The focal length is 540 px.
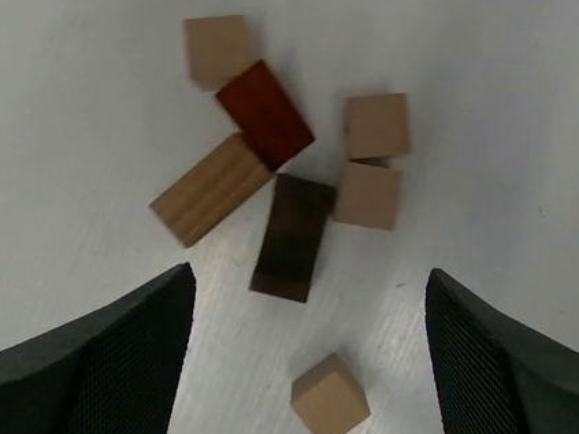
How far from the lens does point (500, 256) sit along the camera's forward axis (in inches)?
11.27

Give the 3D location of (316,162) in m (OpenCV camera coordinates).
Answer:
(0.015, -0.029, 0.288)

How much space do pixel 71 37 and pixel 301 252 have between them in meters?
0.167

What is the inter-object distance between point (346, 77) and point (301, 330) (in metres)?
0.139

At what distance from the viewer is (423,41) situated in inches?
11.13

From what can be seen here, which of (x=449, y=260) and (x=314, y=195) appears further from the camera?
(x=449, y=260)

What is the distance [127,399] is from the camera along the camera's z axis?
0.107m

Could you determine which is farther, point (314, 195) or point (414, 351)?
point (414, 351)

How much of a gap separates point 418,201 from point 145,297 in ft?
0.645

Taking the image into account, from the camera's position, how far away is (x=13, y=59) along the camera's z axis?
0.293 metres

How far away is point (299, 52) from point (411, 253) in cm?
12.4

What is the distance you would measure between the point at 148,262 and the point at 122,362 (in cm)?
19.6

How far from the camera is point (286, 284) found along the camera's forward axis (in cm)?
26.6

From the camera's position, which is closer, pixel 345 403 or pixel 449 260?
pixel 345 403

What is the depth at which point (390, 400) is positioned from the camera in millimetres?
293

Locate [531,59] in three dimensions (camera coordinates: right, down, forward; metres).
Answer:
(0.131, -0.085, 0.281)

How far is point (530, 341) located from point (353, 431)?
22.5 centimetres

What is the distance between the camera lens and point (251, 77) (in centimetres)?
25.2

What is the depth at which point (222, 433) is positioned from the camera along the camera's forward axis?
29.8 centimetres

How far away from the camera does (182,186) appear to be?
0.278 metres

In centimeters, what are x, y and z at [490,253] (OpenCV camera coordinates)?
(11.0, 2.0, 28.7)
